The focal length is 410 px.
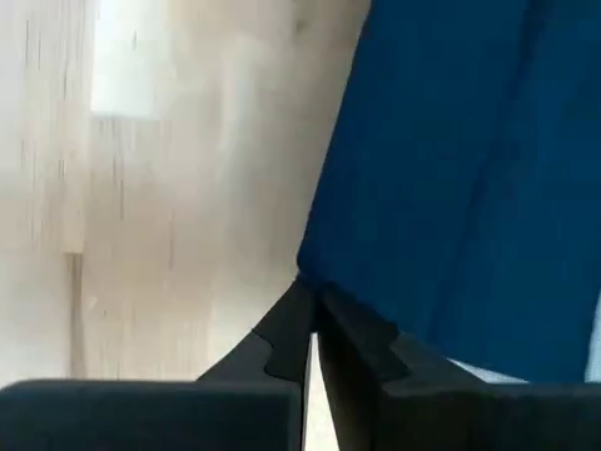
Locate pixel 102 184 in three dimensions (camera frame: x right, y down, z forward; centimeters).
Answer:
(-6.7, -1.4, 13.4)

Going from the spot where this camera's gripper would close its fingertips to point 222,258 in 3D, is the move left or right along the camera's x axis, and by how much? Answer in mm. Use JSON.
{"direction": "left", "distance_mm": 34}

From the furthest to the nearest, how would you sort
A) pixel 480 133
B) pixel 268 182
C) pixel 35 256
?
1. pixel 480 133
2. pixel 268 182
3. pixel 35 256

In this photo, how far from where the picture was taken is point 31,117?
0.124 m

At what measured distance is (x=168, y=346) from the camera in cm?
14.5

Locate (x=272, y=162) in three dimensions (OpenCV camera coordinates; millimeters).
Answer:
(-11, -25, 160)

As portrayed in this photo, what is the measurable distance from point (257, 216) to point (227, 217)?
12 mm

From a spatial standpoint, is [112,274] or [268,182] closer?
[112,274]

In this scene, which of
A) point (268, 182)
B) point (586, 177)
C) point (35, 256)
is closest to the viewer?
point (35, 256)

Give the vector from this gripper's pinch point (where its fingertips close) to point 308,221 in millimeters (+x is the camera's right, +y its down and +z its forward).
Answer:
(-1, -22, 57)

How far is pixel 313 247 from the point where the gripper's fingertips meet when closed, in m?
0.057

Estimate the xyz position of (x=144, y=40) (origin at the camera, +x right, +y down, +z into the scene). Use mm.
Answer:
(-54, -64, 138)

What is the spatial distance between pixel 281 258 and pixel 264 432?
128 millimetres

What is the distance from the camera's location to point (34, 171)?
0.409ft

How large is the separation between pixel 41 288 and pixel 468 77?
0.197 meters

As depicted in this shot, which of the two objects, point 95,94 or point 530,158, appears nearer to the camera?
point 95,94

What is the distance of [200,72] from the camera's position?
0.147 meters

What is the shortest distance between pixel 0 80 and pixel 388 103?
0.141 m

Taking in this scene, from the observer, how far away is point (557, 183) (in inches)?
8.93

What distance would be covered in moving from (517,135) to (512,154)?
0.033 feet

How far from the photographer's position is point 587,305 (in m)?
0.246

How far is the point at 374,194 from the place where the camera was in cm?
17.5

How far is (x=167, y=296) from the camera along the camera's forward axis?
14.4 cm

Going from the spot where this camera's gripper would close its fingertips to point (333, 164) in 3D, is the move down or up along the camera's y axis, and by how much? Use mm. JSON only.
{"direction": "up", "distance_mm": 45}

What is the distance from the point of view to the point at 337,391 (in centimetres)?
8.5

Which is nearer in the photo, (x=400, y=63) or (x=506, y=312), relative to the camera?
(x=400, y=63)

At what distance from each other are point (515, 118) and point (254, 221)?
14.5 centimetres
